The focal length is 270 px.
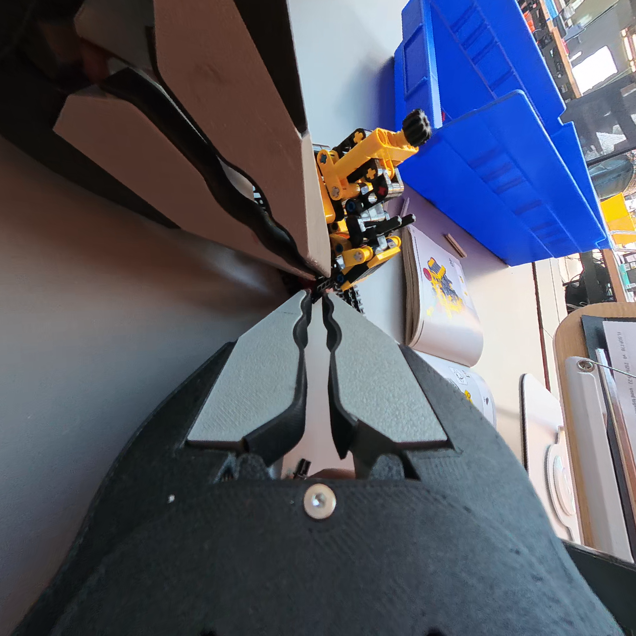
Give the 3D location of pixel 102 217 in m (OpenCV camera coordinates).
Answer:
(-0.089, -0.041, 0.110)

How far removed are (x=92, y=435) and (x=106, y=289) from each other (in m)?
0.054

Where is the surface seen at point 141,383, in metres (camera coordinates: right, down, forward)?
(-0.070, 0.026, 0.106)

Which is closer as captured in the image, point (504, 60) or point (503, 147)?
point (503, 147)

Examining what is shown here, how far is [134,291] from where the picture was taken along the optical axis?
0.365ft

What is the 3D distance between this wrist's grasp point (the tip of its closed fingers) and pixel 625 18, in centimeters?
765.5

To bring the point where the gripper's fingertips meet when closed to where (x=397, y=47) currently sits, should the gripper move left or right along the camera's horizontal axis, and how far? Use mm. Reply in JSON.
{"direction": "right", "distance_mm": 99}

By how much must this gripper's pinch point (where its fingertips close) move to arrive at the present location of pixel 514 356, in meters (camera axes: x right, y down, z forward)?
(0.250, 0.063, 0.186)

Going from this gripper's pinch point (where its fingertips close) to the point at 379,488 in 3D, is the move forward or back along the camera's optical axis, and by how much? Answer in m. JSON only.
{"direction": "back", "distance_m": 0.101}

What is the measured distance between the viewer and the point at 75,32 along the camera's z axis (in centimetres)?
7.0

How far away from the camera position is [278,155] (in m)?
0.084

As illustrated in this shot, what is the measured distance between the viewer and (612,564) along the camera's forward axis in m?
0.155

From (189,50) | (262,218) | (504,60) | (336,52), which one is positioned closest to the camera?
(189,50)

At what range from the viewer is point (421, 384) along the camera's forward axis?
0.261 feet

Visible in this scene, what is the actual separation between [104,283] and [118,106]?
6.3cm

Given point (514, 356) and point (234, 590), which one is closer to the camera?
point (234, 590)

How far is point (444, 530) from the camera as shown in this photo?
4.6 cm

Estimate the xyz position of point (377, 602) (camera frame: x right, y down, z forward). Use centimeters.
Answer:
(0.9, 4.1, 3.9)

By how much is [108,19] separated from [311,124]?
15.8 cm

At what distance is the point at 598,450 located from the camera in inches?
8.32

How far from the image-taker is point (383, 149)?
111 millimetres

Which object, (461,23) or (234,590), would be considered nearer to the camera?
(234,590)

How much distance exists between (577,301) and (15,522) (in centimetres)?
245.0

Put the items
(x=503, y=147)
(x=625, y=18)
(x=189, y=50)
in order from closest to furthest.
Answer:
(x=189, y=50), (x=503, y=147), (x=625, y=18)

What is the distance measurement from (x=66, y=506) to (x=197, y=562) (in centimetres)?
8.0

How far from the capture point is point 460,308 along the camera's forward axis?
9.78 inches
